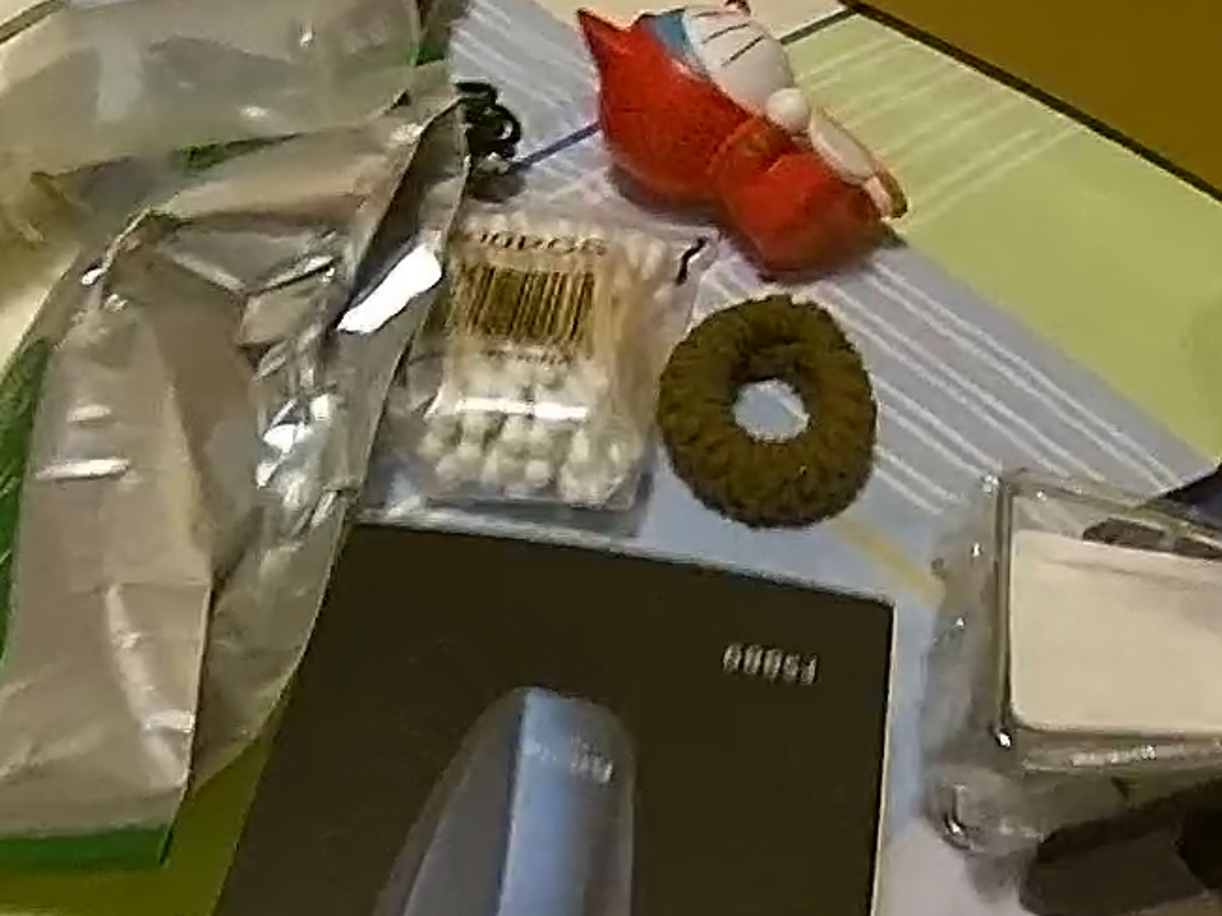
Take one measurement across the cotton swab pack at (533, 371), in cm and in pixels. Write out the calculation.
Actual size ≈ 4.5 cm
Endpoints: (416, 354), (657, 389)
Size in the image = √((657 − 416)² + (389 − 354)²) = 244 px
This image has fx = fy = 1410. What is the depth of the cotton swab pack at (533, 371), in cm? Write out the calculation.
Distance from the camera = focal length × actual size / size in the image = 1410 × 4.5 / 244 = 26.0 cm
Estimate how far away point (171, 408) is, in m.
0.220
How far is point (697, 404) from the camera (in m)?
0.250
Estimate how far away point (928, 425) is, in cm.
26.5
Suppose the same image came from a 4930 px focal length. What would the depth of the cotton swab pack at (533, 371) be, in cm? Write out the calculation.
Distance from the camera = focal length × actual size / size in the image = 4930 × 4.5 / 244 = 90.9 cm
